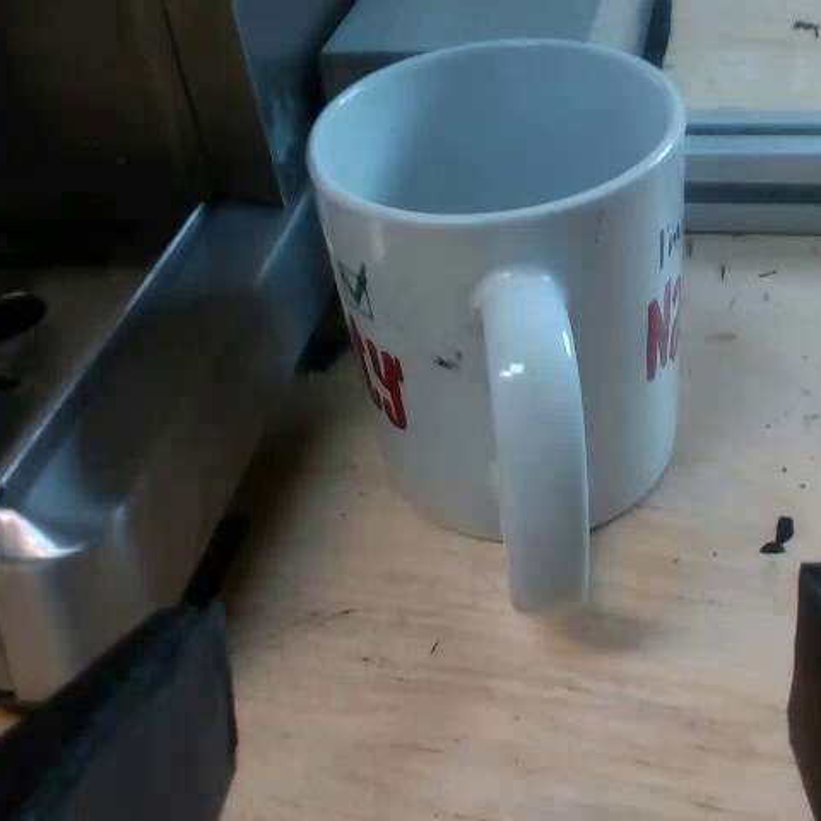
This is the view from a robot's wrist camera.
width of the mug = 3.0 in
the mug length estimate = 4.7 in
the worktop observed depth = 8.8 in
